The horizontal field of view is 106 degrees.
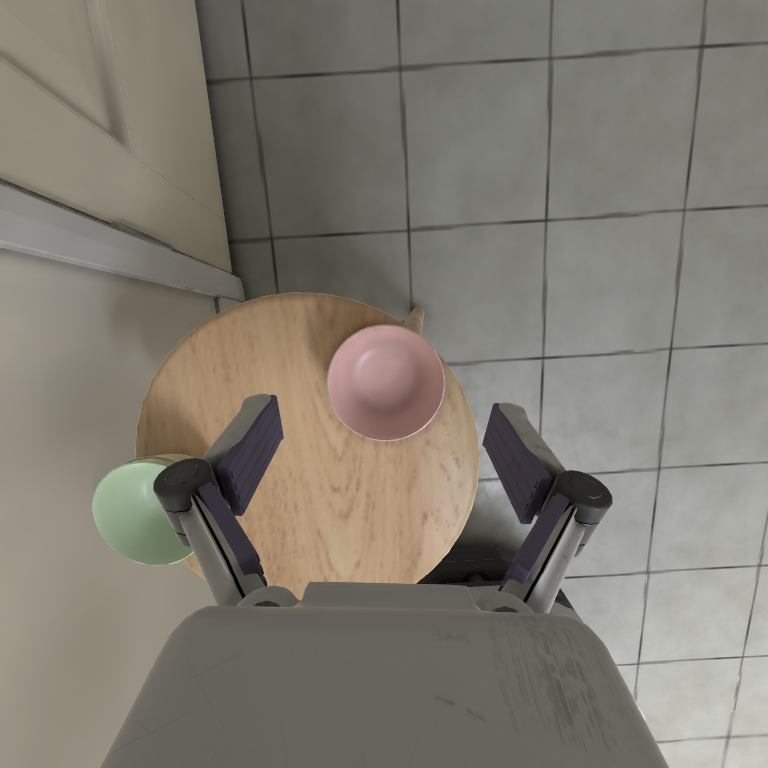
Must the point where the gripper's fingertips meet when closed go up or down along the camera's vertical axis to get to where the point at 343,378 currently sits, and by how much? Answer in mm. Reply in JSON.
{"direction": "up", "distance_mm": 21}

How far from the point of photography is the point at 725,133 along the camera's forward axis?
1.965 feet

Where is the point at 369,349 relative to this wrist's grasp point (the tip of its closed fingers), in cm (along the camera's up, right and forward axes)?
(4.2, -1.1, 8.0)

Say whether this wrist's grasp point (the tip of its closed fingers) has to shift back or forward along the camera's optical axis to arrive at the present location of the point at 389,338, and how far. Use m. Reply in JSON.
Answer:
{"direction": "forward", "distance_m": 0.072}

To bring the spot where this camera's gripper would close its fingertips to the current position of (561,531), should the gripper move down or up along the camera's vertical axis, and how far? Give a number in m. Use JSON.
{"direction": "down", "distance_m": 0.022}

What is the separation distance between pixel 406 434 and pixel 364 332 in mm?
75

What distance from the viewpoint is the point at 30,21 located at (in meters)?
0.28

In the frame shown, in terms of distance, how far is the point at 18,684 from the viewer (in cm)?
24.0

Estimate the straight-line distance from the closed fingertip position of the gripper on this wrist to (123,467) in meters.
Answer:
0.19

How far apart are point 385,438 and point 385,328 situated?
75 millimetres

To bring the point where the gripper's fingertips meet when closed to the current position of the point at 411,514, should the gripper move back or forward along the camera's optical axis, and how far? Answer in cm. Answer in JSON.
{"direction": "forward", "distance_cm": 11.4}

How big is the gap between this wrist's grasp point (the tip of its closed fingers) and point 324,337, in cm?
11.2

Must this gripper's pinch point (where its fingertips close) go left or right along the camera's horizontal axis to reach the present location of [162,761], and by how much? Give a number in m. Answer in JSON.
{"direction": "left", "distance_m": 0.026}

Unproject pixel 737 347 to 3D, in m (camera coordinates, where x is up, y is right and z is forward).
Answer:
(0.086, 0.829, 0.675)

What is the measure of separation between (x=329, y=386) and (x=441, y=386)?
0.07 metres

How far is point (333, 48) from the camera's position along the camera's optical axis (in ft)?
1.87

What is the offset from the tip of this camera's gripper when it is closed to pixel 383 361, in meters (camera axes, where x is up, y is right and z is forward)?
(0.034, -0.001, 0.083)

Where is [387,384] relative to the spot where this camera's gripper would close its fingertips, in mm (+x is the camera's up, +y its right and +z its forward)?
(16, 2, 86)

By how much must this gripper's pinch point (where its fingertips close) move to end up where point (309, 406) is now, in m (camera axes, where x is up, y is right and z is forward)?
(-0.002, -0.061, 0.098)

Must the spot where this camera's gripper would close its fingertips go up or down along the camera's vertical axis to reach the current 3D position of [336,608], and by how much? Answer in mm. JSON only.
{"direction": "down", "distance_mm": 22}
